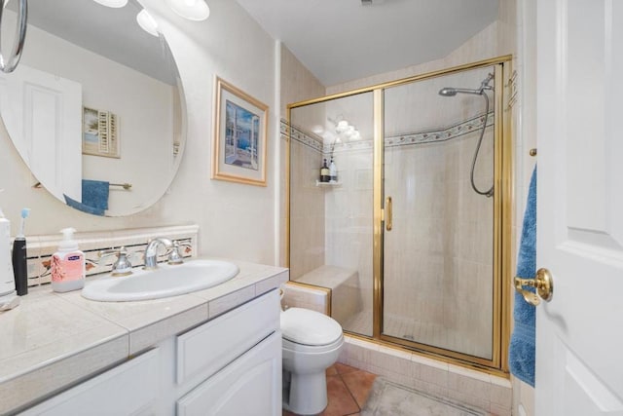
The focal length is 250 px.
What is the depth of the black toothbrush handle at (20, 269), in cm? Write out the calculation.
Endpoints: (18, 236), (21, 296)
True size ≈ 16.0 cm
Size in pixels = √((21 − 18)² + (296 − 236)²) = 60 px
Depth = focal length × true size / size in pixels = 250 × 16.0 / 60 = 66.7 cm
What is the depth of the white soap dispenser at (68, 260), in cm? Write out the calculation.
Endpoints: (69, 227), (69, 292)
True size ≈ 18.9 cm
Size in pixels = 292 − 227 = 65 px
Depth = focal length × true size / size in pixels = 250 × 18.9 / 65 = 72.7 cm
